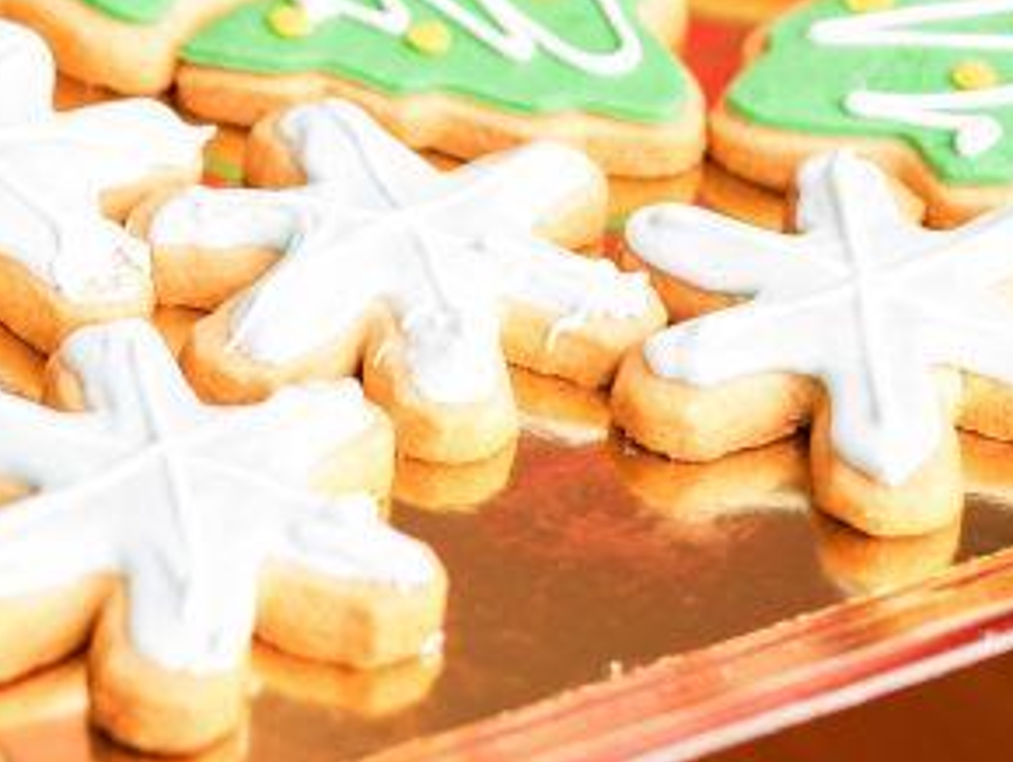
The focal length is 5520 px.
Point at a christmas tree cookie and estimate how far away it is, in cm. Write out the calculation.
Pixel: (466, 29)
Edges: (207, 29), (668, 43)
Apparent span = sqrt((668 - 207)^2 + (43 - 29)^2) = 461 px
Physical span: about 6.7 cm
Distance = focal length * physical span / apparent span = 5520 * 6.7 / 461 = 80.2 cm
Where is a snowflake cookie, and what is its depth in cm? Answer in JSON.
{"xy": [151, 533], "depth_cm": 69.7}
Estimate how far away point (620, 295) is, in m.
0.746
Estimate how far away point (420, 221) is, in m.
0.752
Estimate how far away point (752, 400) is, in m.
0.736
